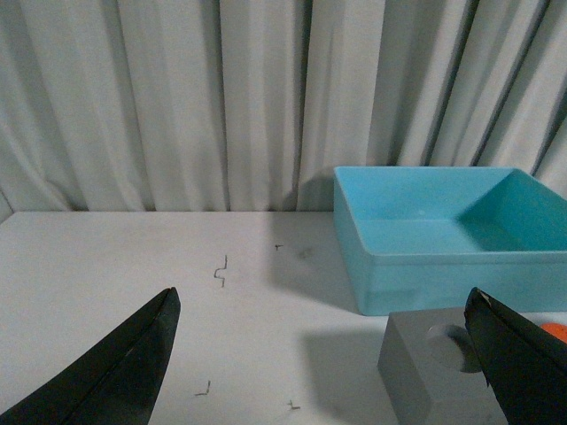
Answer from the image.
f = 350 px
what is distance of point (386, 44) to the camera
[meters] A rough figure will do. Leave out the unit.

0.50

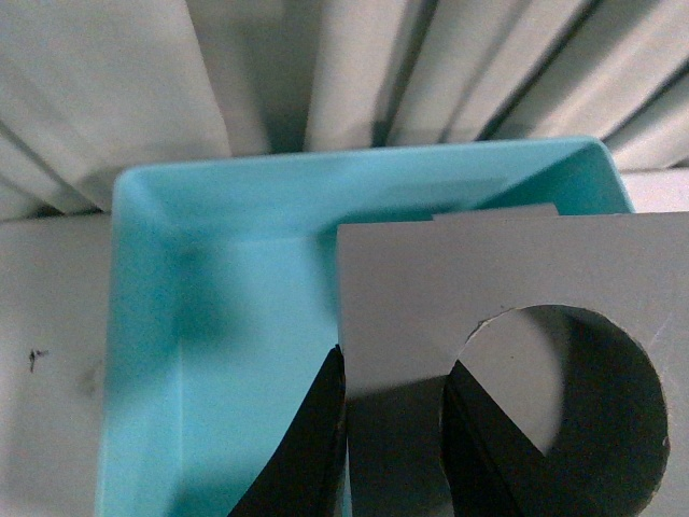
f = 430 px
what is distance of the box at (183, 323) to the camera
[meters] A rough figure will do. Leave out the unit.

0.31

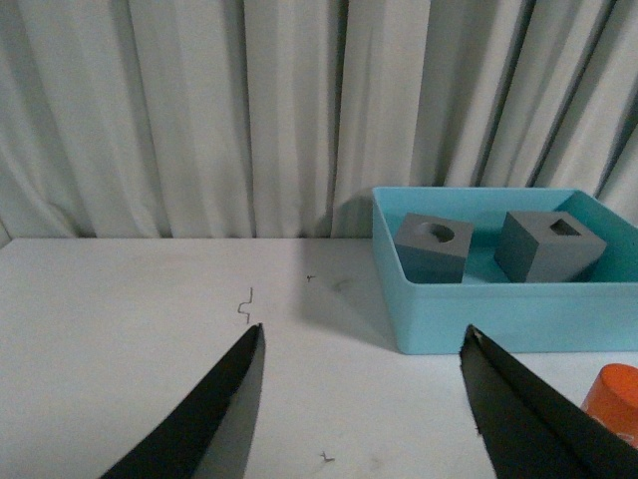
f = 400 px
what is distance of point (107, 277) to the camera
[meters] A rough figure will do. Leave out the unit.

0.54

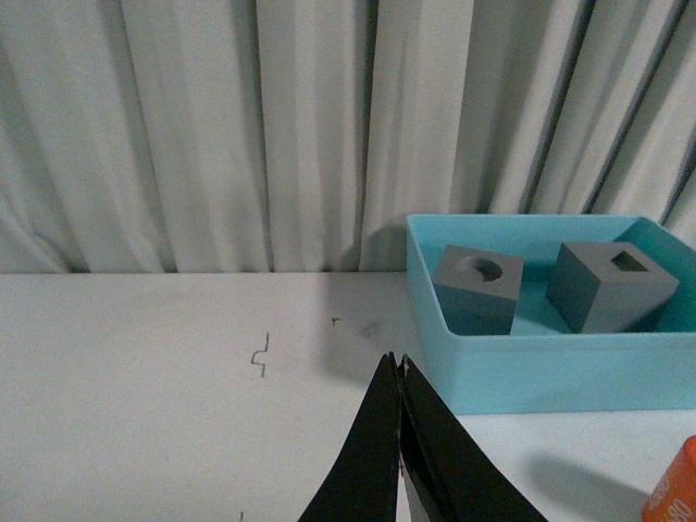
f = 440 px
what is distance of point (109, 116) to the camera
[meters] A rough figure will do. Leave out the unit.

0.47

